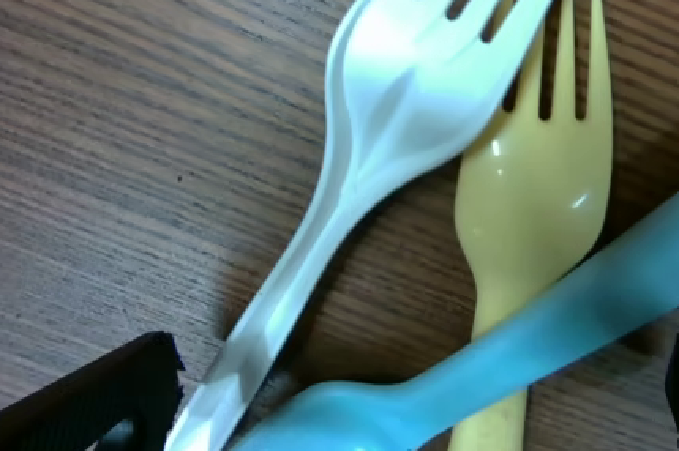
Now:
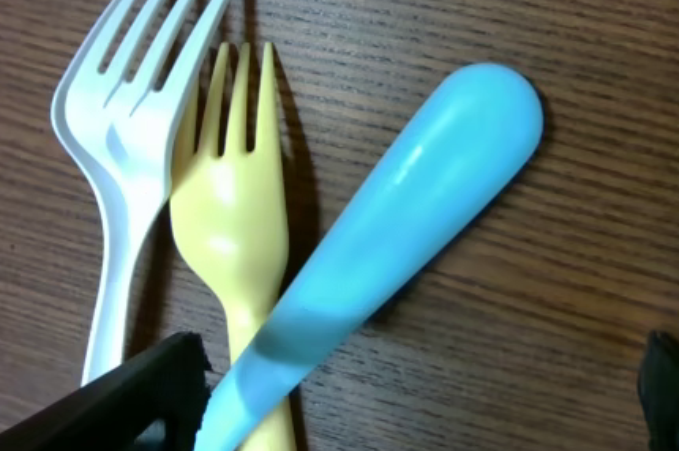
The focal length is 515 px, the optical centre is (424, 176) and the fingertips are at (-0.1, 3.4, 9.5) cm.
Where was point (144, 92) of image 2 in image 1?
[472, 39]
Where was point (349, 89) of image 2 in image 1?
out of view
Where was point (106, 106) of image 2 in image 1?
[416, 43]
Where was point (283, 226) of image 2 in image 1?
[604, 209]
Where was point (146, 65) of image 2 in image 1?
[477, 3]
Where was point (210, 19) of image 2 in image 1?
out of view
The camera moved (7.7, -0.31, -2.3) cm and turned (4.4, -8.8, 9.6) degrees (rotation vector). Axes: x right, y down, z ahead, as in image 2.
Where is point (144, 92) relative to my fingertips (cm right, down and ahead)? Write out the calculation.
In image 1: (472, 39)
Lens distortion: small
Without the rotation = (472, 39) rotated by (-4.4, 8.8, -9.6) degrees = (531, 65)
Shift in x = 531 − 144 = 387 px
Pixels from centre = 531 − 424 = 107 px
Depth = (focal length × move right − pixels from centre × move ahead) / shift = (515 × 7.7 − 107 × (-2.3)) / 387 = (3965.5 − (-246.1)) / 387 = 4211.6 / 387 = 10.9 cm
Right of the camera = (x − centre x) × depth / focal length = (144 − 424) × 10.9 / 515 = -5.9 cm
Down from the camera = (y − centre y) × depth / focal length = (92 − 176) × 10.9 / 515 = -1.8 cm
From the fingertips = (right, down, depth) − fingertips = (-5.9, -1.8, 10.9) − (-0.1, 3.4, 9.5) = (-5.8, -5.2, 1.4) cm
Would closing now pinch that exact spot? no
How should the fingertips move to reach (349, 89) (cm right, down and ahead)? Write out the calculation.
In image 1: out of view, so can't triangulate
Depth by eye ≈ 11.0 cm
Right of the camera = (x − centre x) × depth / focal length = (349 − 424) × 11.0 / 515 = -1.6 cm
Down from the camera = (y − centre y) × depth / focal length = (89 − 176) × 11.0 / 515 = -1.9 cm
From the fingertips = (right, down, depth) − fingertips = (-1.6, -1.9, 11.0) − (-0.1, 3.4, 9.5) = (-1.5, -5.3, 1.5) cm
Would closing now pinch that exact spot? no
